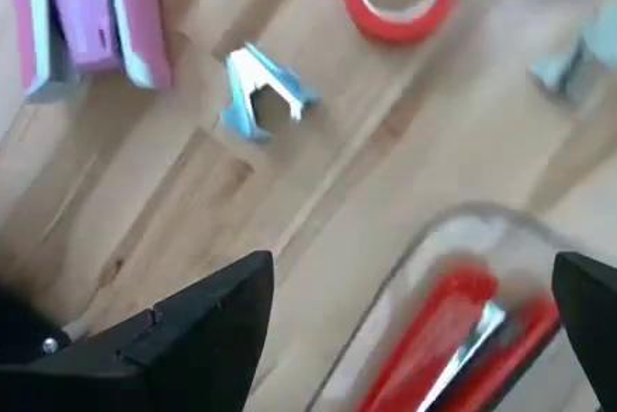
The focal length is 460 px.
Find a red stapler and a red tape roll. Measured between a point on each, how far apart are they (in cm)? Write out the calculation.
Red stapler: at (470, 342), depth ≈ 26.2 cm
Red tape roll: at (401, 28), depth ≈ 25.0 cm
Difference across the image ≈ 18.1 cm
Depth difference = 26.2 - 25.0 = 1.2 cm
Distance = sqrt(difference across the image^2 + depth difference^2) = sqrt(18.1^2 + 1.2^2) = 18.1 cm
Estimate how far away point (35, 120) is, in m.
0.292
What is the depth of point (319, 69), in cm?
27.9
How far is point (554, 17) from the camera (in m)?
0.268
